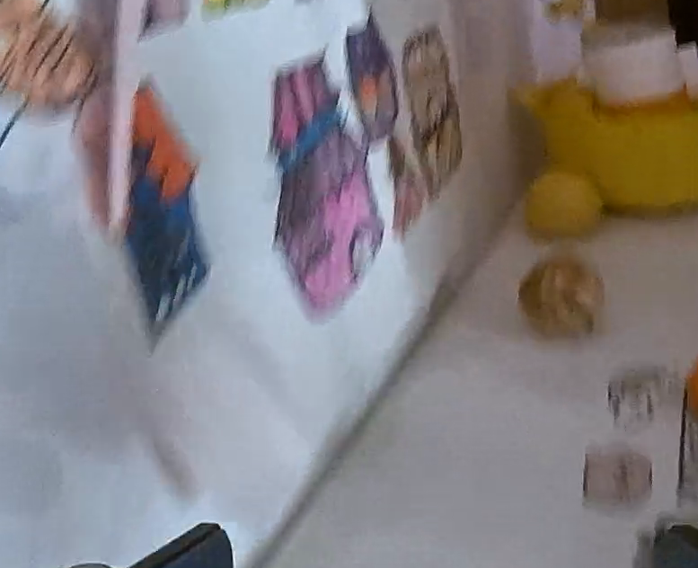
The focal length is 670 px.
Operator: What's the depth of the surface at column 278, row 319 in this frame? No need to be exact.
Robot: The photo places the surface at column 278, row 319 at a depth of 0.28 m.
Operator: I'm trying to figure out if the surface at column 276, row 366 or the surface at column 86, row 272 is closer to the camera. Which?
Robot: In this photo, of the surface at column 276, row 366 and the surface at column 86, row 272, the one closer to the camera is the surface at column 86, row 272.
Operator: Is the distance from the camera to the surface at column 329, row 442 smaller than the distance from the camera to the surface at column 203, row 232?
Robot: no
Operator: Report the depth value at the surface at column 242, row 532. No need to be exact.
Robot: The range from the camera to the surface at column 242, row 532 is 0.26 m.
Operator: Does the surface at column 234, row 511 sit beyond the 0.2 m mark from the camera?
Robot: yes
Operator: Calculate the distance from the surface at column 242, row 532 to the surface at column 203, row 232. No need to be exact.
Robot: The surface at column 242, row 532 and the surface at column 203, row 232 are 0.12 m apart.
